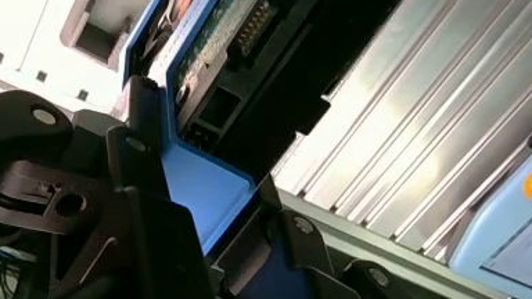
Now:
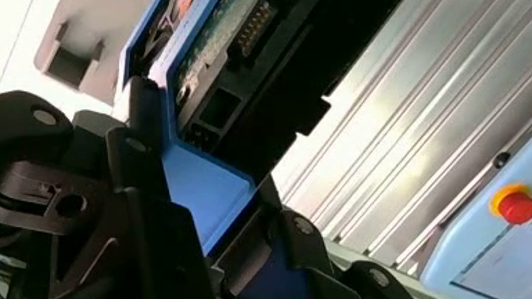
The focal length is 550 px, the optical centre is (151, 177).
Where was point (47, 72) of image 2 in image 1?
[75, 46]
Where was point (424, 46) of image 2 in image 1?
[458, 22]
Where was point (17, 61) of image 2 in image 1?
[42, 38]
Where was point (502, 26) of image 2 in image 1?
out of view
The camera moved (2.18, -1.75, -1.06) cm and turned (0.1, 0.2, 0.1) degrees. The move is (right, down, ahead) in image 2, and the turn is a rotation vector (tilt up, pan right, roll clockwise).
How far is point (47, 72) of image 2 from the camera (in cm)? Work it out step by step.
Same point in image 1: (75, 46)
Lens distortion: small
With the camera's turn undone = (75, 46) rotated by (-0.1, -0.2, -0.1) degrees = (73, 47)
Shift in x = 73 − 47 = 26 px
Pixels from centre = 73 − 151 = -78 px
Depth = (focal length × move right − pixels from centre × move ahead) ÷ shift = (550 × 2.18 − (-78) × (-1.06)) ÷ 26 = (1199 − 82.68) ÷ 26 = 1116.32 ÷ 26 = 42.9 cm
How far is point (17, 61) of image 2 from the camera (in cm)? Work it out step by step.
Same point in image 1: (42, 38)
Lens distortion: small
With the camera's turn undone = (42, 38) rotated by (-0.1, -0.2, -0.1) degrees = (40, 39)
Shift in x = 40 − 17 = 23 px
Pixels from centre = 40 − 151 = -111 px
Depth = (focal length × move right − pixels from centre × move ahead) ÷ shift = (550 × 2.18 − (-111) × (-1.06)) ÷ 23 = (1199 − 117.66) ÷ 23 = 1081.34 ÷ 23 = 47.0 cm
